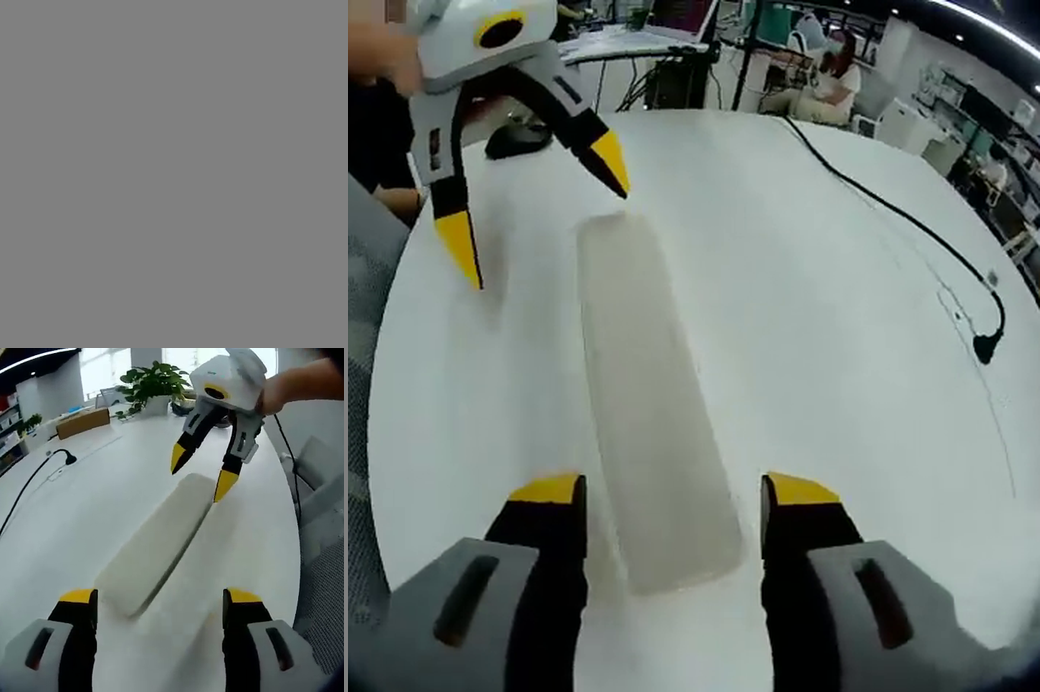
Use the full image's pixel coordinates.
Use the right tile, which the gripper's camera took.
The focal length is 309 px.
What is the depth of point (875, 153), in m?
0.462
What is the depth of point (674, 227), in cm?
25.8
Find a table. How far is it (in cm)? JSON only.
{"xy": [841, 335], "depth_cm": 21.5}
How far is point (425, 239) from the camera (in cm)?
24.6
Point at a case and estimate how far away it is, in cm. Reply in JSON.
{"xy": [649, 413], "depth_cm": 17.8}
